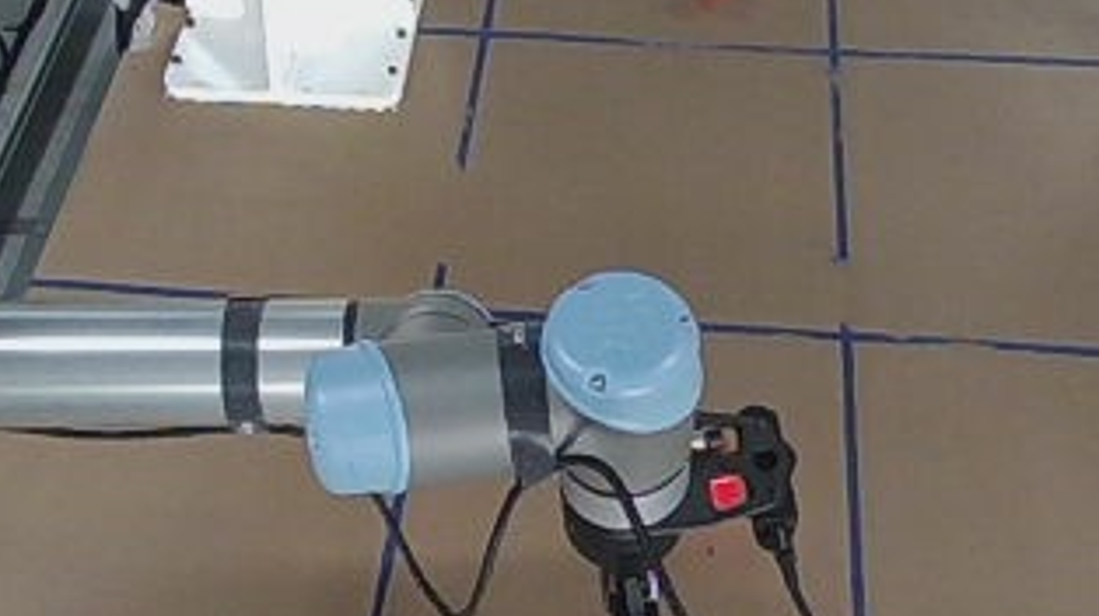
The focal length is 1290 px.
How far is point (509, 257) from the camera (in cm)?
129.6
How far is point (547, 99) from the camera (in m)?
1.425
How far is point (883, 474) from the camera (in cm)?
115.0
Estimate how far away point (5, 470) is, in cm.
115.2
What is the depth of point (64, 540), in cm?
111.4
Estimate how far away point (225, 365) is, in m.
0.731
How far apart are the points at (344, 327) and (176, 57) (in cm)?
83.9
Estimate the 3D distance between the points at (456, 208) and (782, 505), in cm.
68.9
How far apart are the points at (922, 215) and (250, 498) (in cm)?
72.0
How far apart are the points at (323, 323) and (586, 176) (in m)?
0.653
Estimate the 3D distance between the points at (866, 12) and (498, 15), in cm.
42.8
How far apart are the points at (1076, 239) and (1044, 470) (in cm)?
28.3
